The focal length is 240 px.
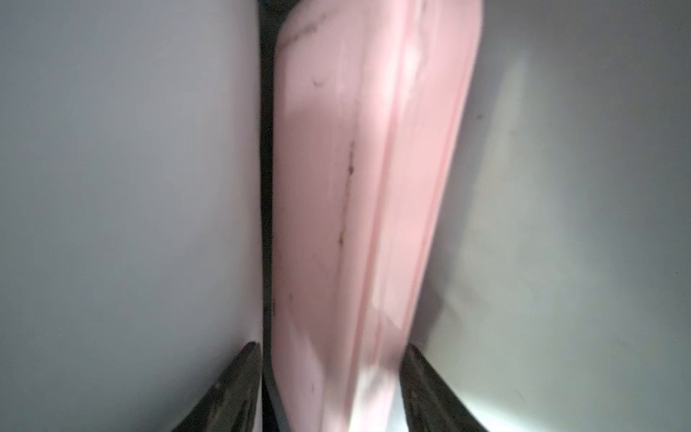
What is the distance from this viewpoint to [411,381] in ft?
0.274

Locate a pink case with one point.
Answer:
(355, 168)

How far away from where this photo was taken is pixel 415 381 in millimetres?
80

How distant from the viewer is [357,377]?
0.272 feet

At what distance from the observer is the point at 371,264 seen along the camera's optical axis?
72 millimetres

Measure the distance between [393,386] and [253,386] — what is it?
0.179ft

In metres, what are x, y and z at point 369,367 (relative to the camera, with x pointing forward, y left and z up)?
(0.084, -0.013, -0.049)

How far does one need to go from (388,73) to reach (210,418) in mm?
89

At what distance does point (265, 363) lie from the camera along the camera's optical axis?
3.32 inches

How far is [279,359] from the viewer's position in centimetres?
12.4

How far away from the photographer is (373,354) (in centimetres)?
8.3

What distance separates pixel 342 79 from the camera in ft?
0.217

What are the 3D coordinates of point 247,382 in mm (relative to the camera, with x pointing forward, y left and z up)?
(73, 25, -47)
